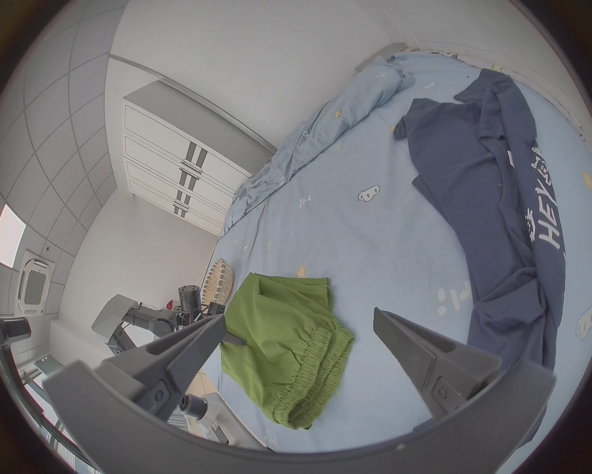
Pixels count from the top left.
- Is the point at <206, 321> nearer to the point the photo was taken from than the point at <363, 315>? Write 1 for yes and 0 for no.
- 1
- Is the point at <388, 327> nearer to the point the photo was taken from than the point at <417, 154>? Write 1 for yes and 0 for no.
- 1
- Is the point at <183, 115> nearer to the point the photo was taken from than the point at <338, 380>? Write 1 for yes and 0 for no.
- 0
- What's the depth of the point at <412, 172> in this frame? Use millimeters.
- Approximately 248 millimeters
